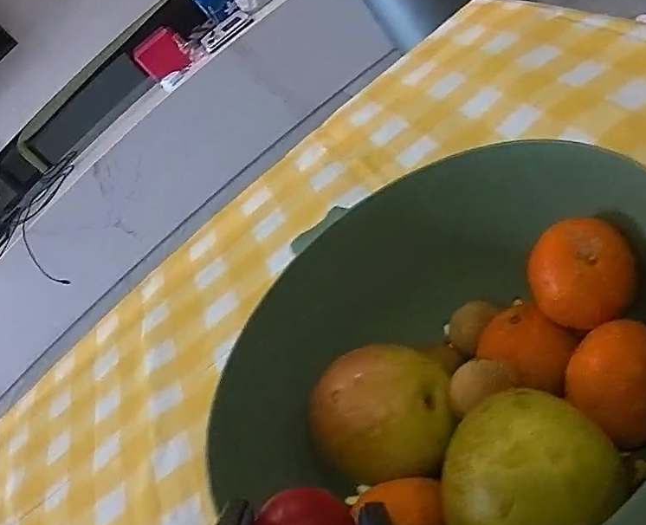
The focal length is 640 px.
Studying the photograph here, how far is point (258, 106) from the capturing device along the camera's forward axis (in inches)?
69.52

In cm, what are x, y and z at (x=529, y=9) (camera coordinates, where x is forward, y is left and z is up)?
(53.4, -18.3, 23.1)

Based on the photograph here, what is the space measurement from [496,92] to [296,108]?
4.517 ft

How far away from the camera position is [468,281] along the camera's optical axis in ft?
1.01

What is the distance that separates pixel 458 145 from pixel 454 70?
11.6 centimetres

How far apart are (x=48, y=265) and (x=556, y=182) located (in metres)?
1.75

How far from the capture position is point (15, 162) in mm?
1890

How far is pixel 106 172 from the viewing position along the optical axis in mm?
1717

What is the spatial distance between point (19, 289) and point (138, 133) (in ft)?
1.89

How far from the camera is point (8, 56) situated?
173.1cm

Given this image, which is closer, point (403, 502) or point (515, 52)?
point (403, 502)

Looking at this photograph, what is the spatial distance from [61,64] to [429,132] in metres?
1.65

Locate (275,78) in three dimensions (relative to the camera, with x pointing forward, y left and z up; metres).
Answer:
(1.743, 0.126, 0.509)

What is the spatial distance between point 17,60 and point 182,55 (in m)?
0.51

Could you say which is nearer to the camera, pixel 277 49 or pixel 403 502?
pixel 403 502

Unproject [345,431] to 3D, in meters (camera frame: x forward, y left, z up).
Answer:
(0.245, -0.009, -0.064)

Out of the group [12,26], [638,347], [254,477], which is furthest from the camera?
[12,26]

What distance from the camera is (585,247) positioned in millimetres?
229

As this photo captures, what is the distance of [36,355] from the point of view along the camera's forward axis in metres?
1.86

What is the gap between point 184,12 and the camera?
6.135ft

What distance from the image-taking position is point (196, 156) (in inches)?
69.95

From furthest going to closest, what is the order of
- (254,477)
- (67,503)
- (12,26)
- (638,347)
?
(12,26) > (67,503) > (254,477) > (638,347)
